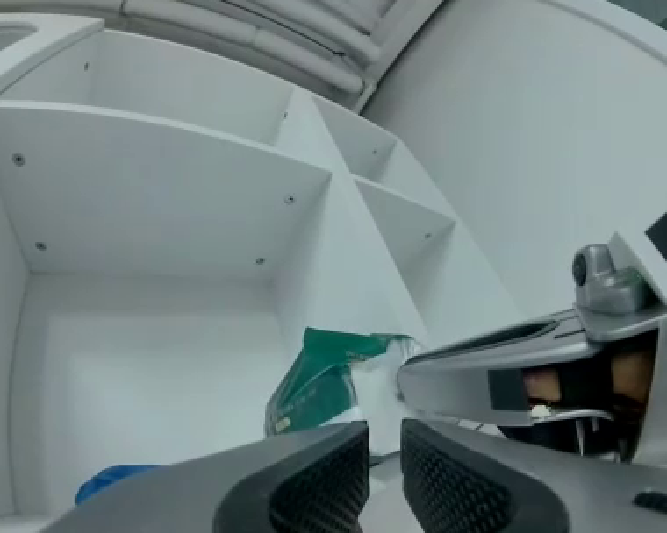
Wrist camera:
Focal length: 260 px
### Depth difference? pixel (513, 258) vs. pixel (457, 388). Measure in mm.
around 594 millimeters

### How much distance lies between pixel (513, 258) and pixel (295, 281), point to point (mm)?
around 675 millimeters

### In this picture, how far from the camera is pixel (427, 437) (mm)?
around 85 millimeters

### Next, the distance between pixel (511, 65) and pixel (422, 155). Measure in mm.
around 506 millimeters

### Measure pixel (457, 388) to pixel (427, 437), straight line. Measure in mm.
around 29 millimeters

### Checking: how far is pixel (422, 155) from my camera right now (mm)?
around 1040 millimeters

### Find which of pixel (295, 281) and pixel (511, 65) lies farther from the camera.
pixel (511, 65)

